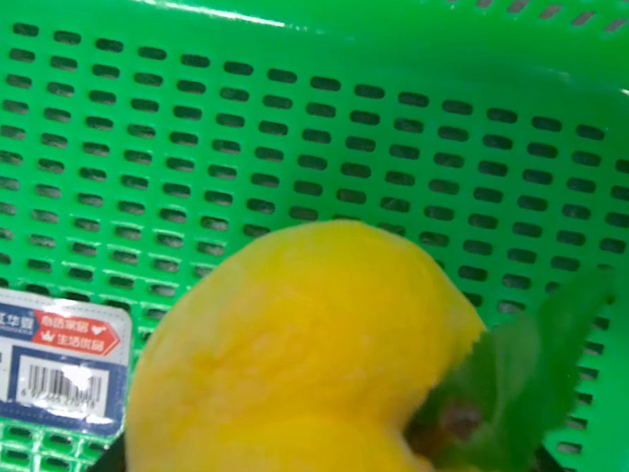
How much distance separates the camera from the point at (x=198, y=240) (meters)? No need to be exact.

0.13 m.

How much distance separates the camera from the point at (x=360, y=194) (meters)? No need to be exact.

0.13 m.

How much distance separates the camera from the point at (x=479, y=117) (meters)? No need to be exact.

0.12 m.

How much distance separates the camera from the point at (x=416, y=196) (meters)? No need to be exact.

0.12 m.

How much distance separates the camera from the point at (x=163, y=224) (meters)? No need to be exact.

0.13 m.

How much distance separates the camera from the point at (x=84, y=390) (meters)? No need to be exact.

0.14 m.

